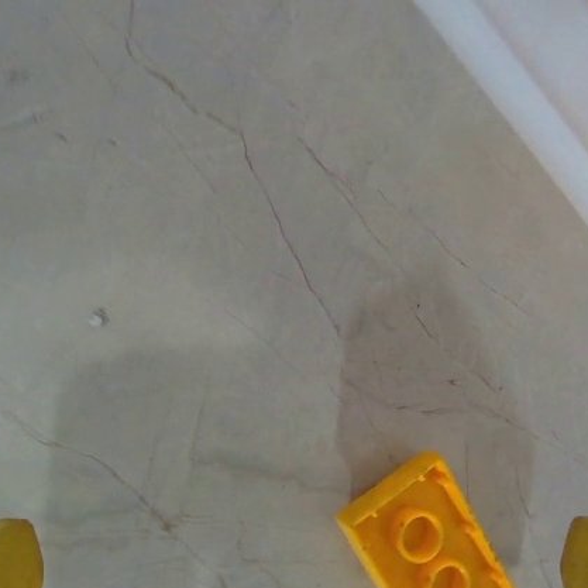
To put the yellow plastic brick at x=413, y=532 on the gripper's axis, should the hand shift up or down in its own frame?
down

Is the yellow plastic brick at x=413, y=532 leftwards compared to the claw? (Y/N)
N

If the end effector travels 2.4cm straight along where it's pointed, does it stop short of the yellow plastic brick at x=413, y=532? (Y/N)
Y

